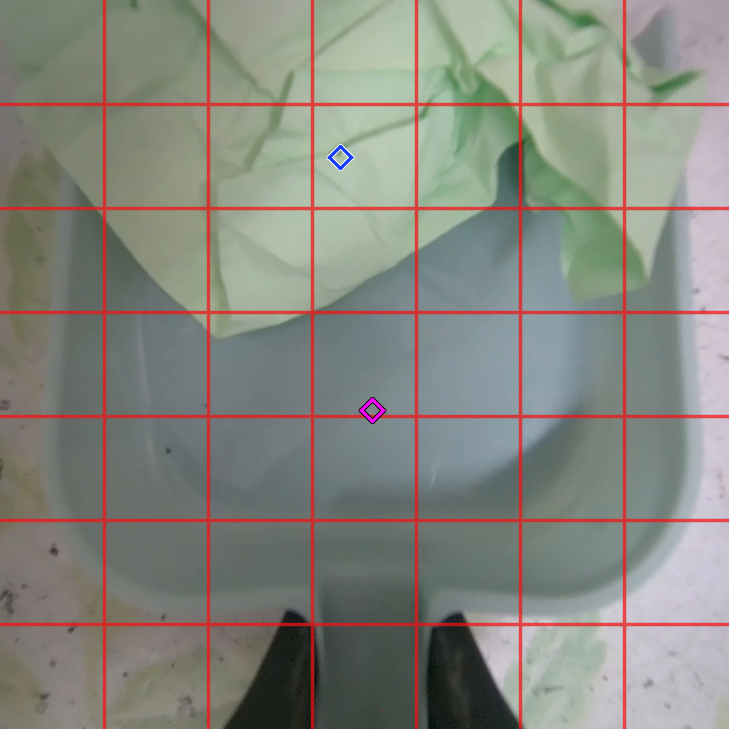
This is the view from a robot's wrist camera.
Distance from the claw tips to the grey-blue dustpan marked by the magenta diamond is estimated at 0.04 m.
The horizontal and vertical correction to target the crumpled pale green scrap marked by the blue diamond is 0.01 m to the left and 0.08 m up.
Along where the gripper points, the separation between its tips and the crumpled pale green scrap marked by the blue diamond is 0.02 m.
